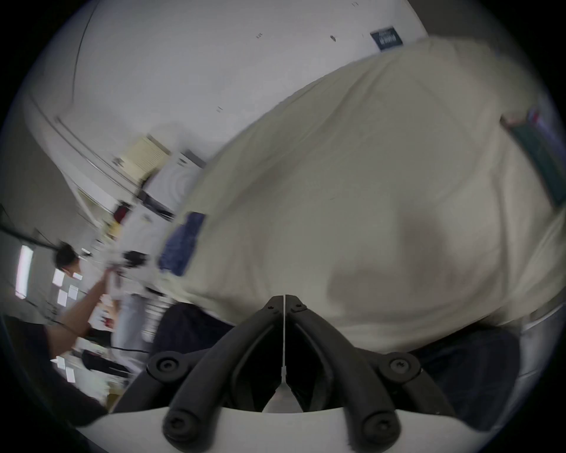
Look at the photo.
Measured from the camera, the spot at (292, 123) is 47.0 cm away.
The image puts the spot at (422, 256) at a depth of 12.0 cm.
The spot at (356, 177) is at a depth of 21.3 cm.
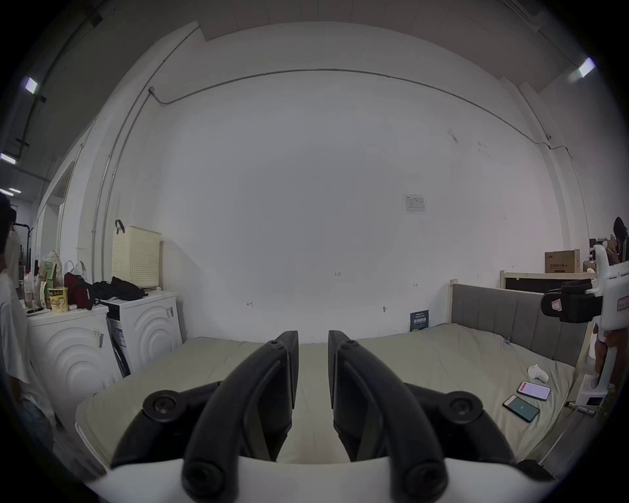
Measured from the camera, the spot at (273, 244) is 130.6 cm away.
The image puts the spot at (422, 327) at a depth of 125.6 cm.
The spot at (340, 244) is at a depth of 130.7 cm.
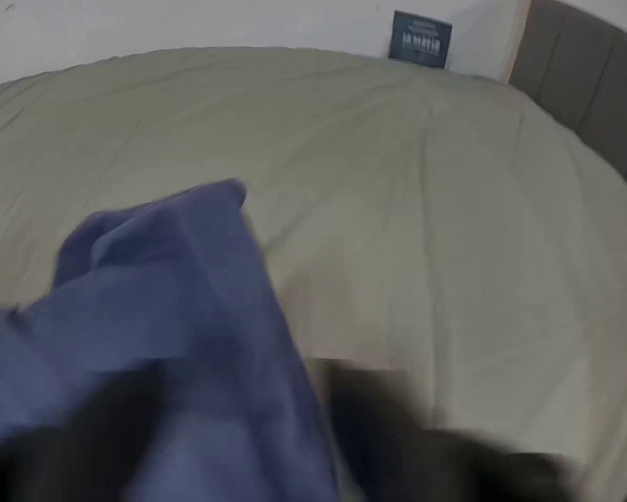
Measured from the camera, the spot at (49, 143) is 27.0 cm away.
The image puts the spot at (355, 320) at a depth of 18.2 cm.
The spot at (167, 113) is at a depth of 32.7 cm.
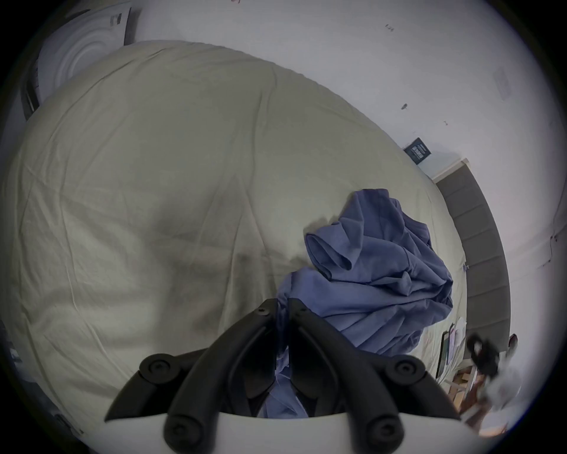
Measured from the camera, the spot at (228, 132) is 20.5 cm away.
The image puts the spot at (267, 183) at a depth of 20.0 cm.
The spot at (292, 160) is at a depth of 23.5 cm.
